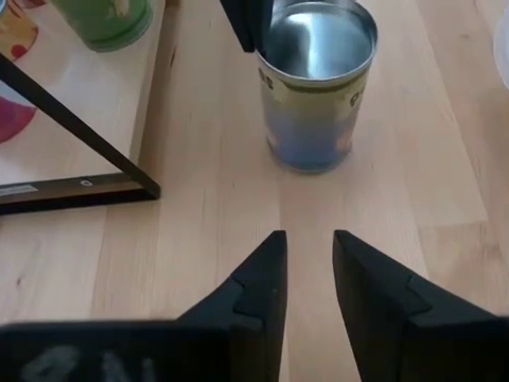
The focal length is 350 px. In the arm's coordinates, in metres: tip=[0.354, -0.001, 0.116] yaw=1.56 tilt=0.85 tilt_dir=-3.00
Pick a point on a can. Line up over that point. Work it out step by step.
Can: at (317, 56)
Going straight down, the gripper lands at: (333, 311)
Error right in the image ≈ 0.004 m
Error up in the image ≈ 0.112 m
Image right, in the arm's axes = (cos(yaw), sin(yaw)) = (cos(1.56), sin(1.56)) = (0.011, 1.000)
Image up, in the arm's axes = (-sin(yaw), cos(yaw)) = (-1.000, 0.011)
Move = error right × image right + error up × image up = 0.004 × (0.011, 1.000) + 0.112 × (-1.000, 0.011) = (-0.112, 0.005) m
New position = tip + move = (0.354, -0.001) + (-0.112, 0.005) = (0.242, 0.004) m
Length of the move = √((-0.112)² + 0.005²) = 0.112 m
Lined up before moving (within 0.02 m)? 0.112 ≥ 0.02, so no
